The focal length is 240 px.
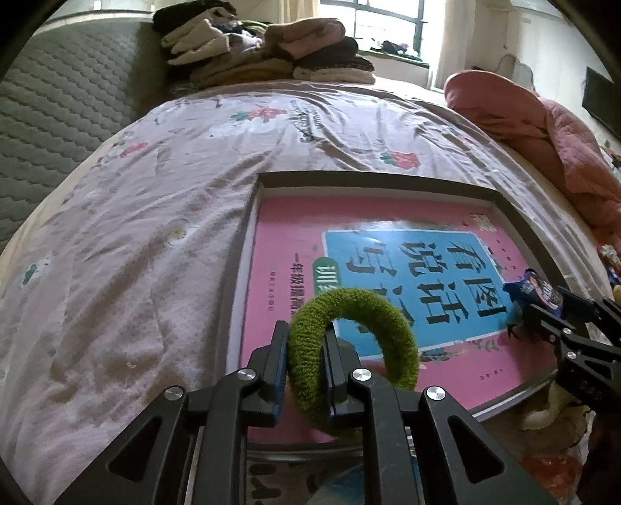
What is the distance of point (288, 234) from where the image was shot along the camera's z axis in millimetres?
202

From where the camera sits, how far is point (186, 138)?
0.343 m

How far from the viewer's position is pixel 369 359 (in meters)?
0.133

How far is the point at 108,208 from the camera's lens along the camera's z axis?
0.225 meters

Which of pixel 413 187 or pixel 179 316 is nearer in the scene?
pixel 179 316

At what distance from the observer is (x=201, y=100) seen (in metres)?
0.530

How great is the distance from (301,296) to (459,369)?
120 mm

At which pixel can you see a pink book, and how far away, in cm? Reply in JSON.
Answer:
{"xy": [388, 217], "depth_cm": 21.9}

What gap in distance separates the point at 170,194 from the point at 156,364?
195 millimetres

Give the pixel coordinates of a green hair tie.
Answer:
(351,349)

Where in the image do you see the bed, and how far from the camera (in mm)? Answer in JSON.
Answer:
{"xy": [155, 217], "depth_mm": 209}

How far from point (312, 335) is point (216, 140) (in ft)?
1.161

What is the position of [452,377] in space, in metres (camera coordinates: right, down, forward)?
(0.092, 0.071, 0.120)

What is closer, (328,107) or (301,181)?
(301,181)

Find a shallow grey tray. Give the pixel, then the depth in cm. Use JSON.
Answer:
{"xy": [372, 178], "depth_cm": 22.8}

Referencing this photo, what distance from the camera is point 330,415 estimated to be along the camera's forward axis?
0.064m

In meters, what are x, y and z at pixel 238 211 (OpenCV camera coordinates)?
(-0.065, -0.052, 0.218)

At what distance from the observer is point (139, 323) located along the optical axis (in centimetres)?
14.0

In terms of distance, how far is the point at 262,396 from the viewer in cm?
7.1

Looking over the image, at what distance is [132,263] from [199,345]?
105 millimetres

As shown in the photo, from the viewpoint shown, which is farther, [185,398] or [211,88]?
[211,88]
